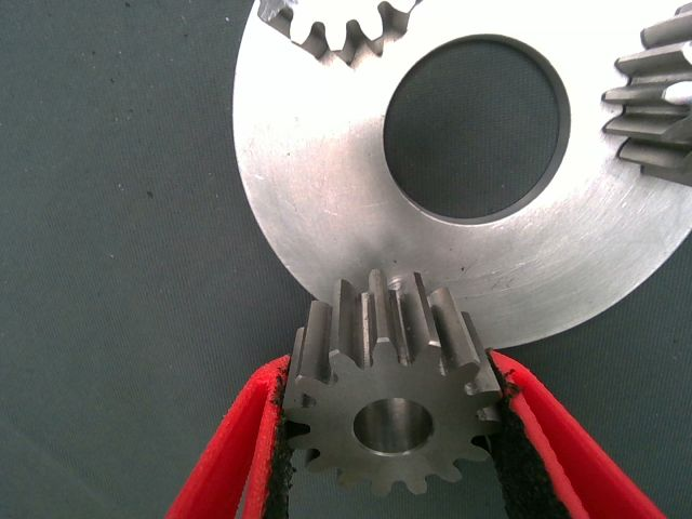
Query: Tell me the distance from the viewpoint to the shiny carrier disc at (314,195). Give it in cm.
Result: 12.4 cm.
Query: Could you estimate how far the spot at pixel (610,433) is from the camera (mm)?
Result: 153 mm.
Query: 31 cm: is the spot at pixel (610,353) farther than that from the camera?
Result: Nope.
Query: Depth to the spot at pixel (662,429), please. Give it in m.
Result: 0.150 m.
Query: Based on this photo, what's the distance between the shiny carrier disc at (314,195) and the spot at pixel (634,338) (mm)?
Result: 116 mm.
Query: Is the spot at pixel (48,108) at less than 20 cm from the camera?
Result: Yep.
